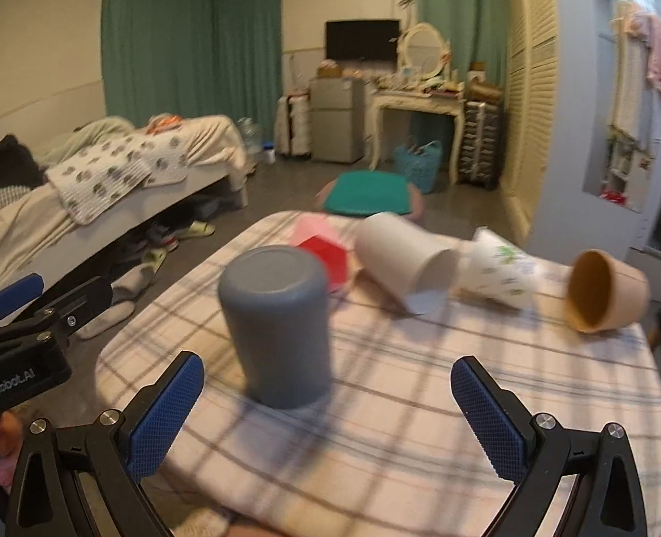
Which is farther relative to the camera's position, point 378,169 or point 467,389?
point 378,169

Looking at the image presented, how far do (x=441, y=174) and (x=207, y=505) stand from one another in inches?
107.96

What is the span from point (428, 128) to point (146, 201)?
2.275 metres

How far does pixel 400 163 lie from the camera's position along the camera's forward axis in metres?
1.947

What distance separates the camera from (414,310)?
0.915 feet

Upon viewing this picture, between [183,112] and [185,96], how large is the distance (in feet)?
0.667

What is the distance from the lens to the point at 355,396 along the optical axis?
21.0 centimetres

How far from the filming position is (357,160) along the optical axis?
273.6 centimetres

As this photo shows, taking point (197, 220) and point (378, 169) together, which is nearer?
point (197, 220)

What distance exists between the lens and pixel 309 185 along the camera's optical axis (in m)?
2.186

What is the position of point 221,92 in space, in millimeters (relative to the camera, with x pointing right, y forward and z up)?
(-1373, 3112, 2230)

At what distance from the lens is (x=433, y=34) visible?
6.178 ft

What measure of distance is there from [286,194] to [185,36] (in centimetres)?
250.5

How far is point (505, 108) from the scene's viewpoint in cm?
193.1

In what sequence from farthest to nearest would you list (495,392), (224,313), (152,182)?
(152,182) > (224,313) > (495,392)

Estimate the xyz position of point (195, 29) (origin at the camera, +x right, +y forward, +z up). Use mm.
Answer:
(-1574, 2370, 2799)

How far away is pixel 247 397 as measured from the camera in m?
0.208

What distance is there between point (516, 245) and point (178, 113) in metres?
3.423

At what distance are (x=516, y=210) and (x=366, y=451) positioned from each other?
1876mm

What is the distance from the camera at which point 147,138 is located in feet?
3.689

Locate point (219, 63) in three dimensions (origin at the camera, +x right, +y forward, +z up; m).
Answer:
(-1.383, 2.896, 2.564)

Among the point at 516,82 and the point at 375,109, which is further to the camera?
the point at 375,109

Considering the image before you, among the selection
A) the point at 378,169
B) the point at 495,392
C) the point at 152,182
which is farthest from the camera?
the point at 378,169
